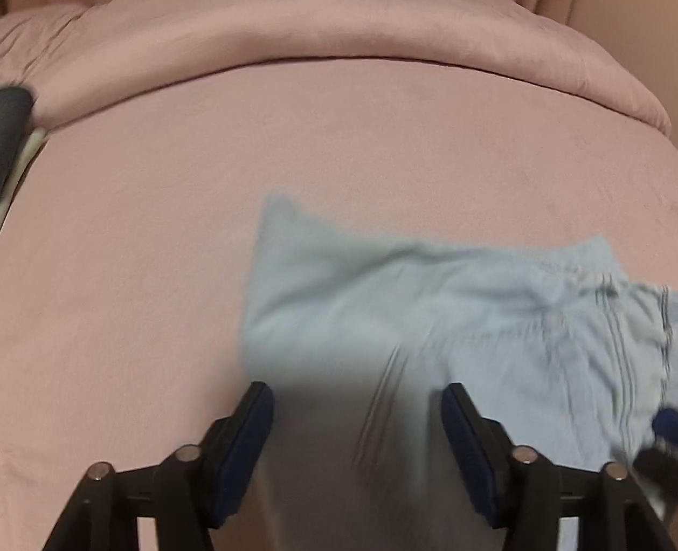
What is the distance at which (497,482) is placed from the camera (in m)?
0.059

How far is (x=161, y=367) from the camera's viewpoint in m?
0.121

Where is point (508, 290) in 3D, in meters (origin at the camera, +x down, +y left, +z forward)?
(0.006, -0.079, 0.140)

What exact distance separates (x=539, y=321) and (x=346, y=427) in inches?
3.95

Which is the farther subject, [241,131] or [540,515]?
[241,131]

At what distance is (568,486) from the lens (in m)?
0.054

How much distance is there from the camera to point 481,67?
0.932 feet

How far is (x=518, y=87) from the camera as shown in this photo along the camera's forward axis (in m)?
0.309

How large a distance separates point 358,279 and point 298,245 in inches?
1.39

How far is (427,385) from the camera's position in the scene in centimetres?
11.7

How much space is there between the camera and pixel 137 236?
0.162 meters

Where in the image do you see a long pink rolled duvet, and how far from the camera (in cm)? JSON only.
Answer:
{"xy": [335, 23], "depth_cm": 23.9}

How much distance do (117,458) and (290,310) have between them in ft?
0.329

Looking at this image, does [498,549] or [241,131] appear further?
[241,131]

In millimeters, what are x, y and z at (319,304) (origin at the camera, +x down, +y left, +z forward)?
(12, 8, 140)

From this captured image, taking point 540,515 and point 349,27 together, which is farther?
point 349,27

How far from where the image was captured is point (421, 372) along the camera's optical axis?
0.121 m

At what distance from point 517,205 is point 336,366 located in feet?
0.509
